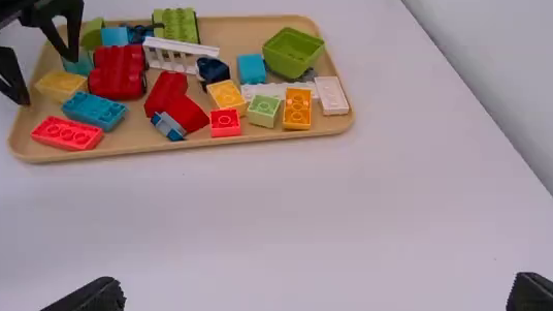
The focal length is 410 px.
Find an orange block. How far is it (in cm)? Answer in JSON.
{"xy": [297, 113], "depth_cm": 47.3}
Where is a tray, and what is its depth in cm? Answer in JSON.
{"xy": [237, 35], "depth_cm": 61.2}
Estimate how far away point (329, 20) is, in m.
0.68
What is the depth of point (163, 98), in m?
0.47
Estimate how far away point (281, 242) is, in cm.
38.2
